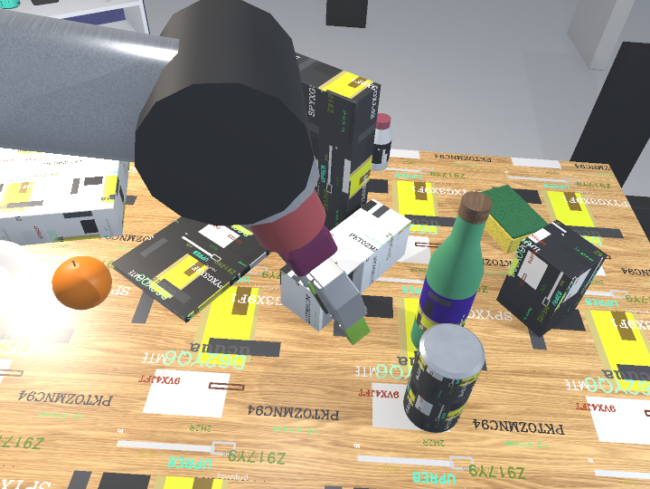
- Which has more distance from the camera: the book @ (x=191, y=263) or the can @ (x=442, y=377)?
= book
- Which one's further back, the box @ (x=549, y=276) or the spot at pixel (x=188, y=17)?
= box @ (x=549, y=276)
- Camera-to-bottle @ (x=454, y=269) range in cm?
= 56.0
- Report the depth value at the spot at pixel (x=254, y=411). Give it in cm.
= 60.6
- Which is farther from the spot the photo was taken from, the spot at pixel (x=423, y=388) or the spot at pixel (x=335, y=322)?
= spot at pixel (x=335, y=322)
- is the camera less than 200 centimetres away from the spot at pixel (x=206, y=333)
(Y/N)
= Y
